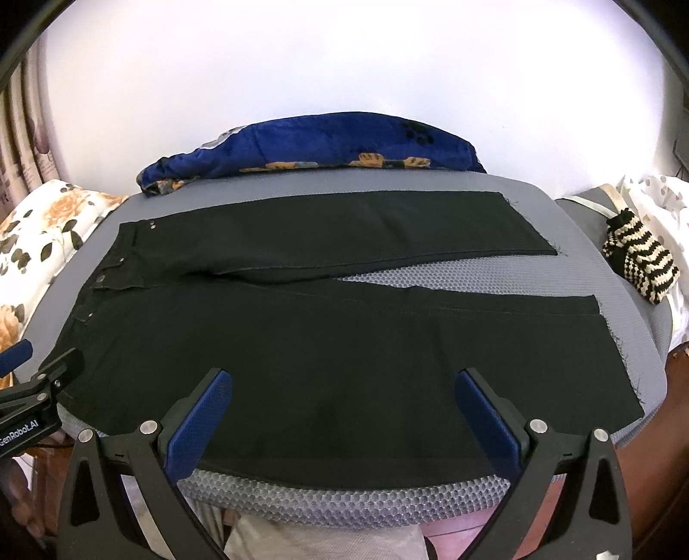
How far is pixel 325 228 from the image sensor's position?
356 mm

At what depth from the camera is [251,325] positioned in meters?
0.246

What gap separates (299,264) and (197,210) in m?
0.276

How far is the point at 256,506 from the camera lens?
0.132m

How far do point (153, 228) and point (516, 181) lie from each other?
807 mm

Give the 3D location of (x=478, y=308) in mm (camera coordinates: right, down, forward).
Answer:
(144, 17, 255)

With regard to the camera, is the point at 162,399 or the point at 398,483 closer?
the point at 398,483

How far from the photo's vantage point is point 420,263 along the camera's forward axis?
30.8cm

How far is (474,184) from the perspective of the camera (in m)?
0.477

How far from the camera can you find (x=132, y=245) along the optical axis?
1.147 feet

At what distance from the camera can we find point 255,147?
18.57 inches

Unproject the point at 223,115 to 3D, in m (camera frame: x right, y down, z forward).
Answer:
(-0.301, -0.444, 0.508)

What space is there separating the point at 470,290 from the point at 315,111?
0.529 meters

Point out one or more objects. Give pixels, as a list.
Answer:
- striped crochet pouch (642,262)

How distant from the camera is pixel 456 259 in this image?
0.314 metres

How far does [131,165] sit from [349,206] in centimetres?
73.9

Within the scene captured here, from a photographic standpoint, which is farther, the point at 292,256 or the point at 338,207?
the point at 338,207

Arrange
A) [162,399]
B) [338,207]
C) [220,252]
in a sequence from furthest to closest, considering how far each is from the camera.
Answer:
[338,207]
[220,252]
[162,399]
